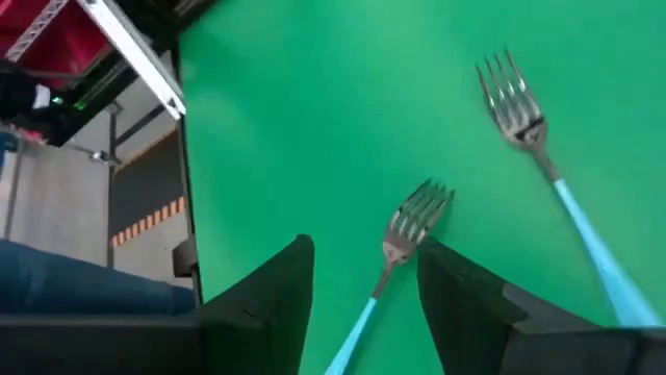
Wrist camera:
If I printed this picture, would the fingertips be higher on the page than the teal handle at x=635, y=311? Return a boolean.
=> true
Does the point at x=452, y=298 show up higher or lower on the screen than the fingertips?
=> lower
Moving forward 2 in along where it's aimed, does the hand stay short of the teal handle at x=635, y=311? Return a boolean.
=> false
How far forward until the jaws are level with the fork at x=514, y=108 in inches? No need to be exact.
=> 4
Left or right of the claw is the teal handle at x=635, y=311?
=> right
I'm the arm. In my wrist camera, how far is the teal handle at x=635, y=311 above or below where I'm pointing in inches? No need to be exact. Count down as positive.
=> +2
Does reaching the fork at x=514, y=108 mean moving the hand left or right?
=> right
